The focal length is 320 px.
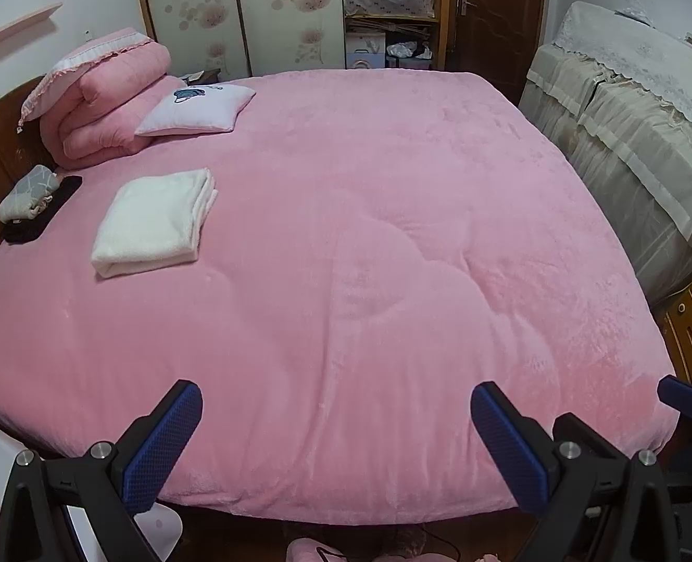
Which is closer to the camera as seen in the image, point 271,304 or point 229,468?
point 229,468

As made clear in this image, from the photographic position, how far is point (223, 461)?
1.426 feet

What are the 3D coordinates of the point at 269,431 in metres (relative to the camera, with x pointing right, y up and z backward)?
(-0.123, -0.242, -0.469)

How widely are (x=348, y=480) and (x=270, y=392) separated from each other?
19.7cm

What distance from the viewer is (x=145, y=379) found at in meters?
0.527

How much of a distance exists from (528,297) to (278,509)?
62.7 centimetres

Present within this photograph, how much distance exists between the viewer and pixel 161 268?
2.348 ft

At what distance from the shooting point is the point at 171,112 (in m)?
1.170

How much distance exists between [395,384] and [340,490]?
19.8 cm

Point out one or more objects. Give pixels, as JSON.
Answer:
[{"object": "folded white towel", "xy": [154, 221]}]

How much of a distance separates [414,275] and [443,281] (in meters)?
0.063

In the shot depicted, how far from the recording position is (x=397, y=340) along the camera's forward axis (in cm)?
56.7

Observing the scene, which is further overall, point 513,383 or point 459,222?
point 459,222

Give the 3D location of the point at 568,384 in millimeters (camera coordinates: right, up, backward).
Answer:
(420, -189, -476)

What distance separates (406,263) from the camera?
0.684 metres

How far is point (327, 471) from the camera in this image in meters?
0.426

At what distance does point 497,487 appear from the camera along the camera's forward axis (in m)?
0.383
